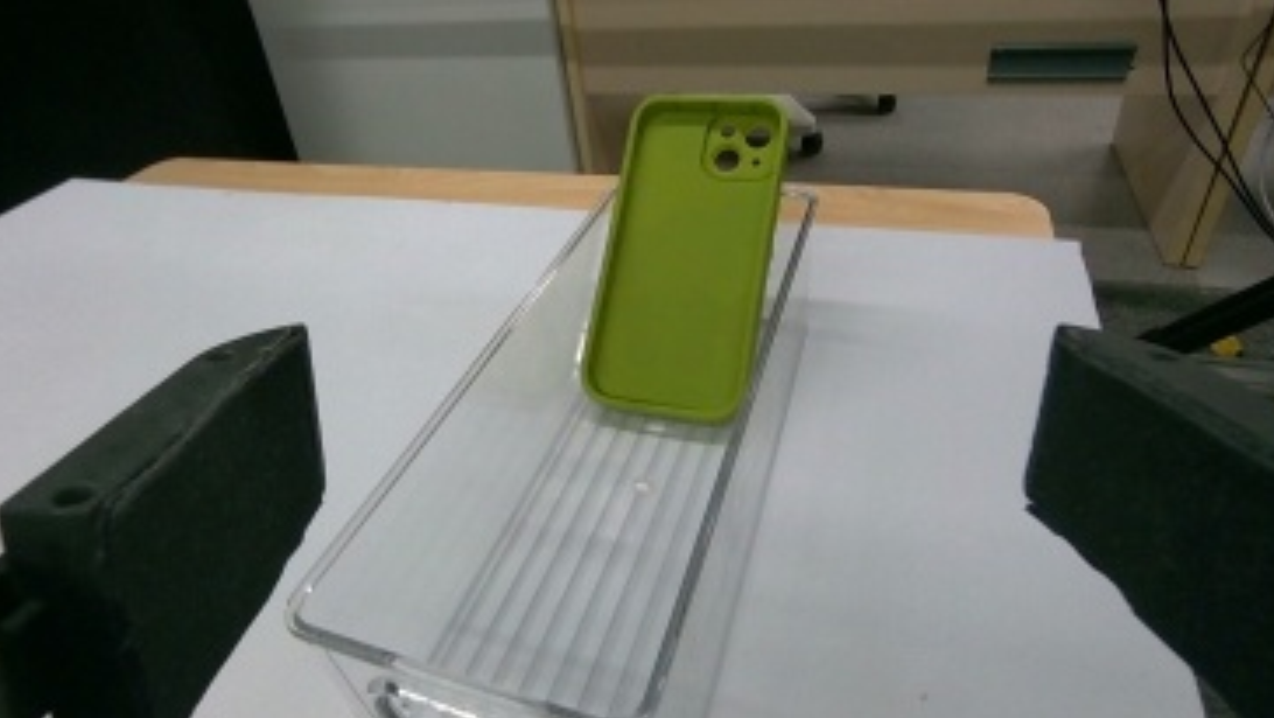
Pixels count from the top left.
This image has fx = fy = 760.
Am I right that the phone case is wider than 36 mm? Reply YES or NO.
YES
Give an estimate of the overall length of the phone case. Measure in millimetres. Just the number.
153
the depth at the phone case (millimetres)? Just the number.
345
